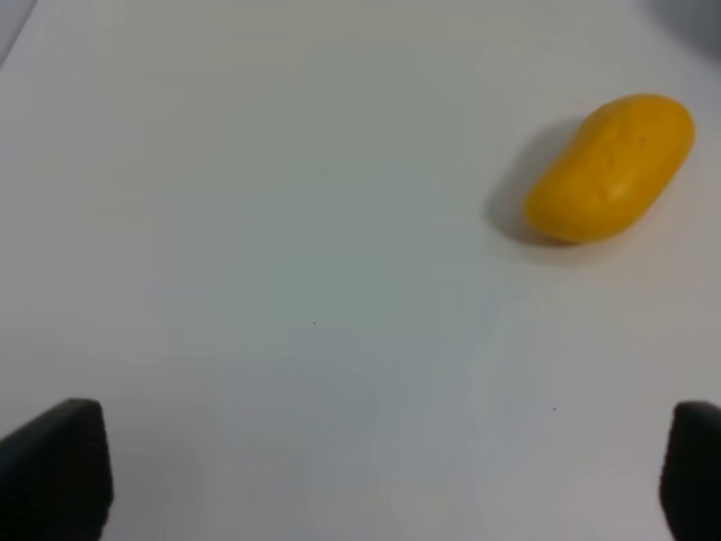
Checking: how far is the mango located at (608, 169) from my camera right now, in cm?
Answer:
Approximately 38.5 centimetres.
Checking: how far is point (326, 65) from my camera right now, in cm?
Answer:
Approximately 48.7 centimetres.
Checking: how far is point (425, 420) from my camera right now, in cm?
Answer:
Approximately 37.3 centimetres.
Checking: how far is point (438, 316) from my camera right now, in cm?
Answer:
Approximately 40.5 centimetres.
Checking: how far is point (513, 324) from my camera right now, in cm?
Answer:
Approximately 40.4 centimetres.
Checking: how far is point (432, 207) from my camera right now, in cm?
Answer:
Approximately 43.9 centimetres.
